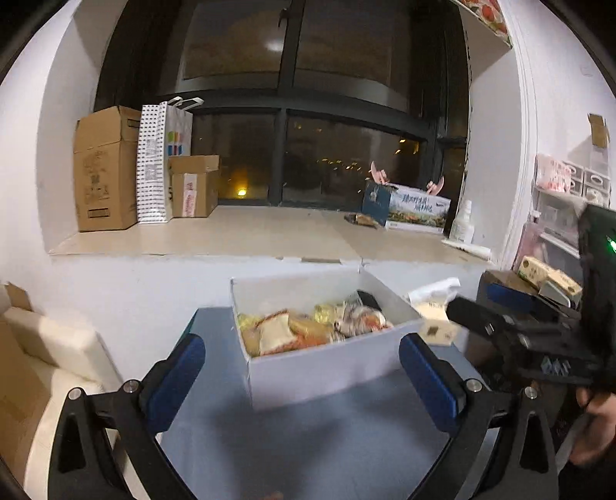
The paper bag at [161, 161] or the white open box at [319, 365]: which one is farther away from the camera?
The paper bag.
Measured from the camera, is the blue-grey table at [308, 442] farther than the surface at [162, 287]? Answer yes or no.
No.
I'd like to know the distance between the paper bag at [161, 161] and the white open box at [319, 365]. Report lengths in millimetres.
About 701 millimeters.
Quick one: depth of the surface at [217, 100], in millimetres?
About 740 millimeters.
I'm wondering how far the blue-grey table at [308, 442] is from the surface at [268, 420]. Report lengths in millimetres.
About 65 millimeters.
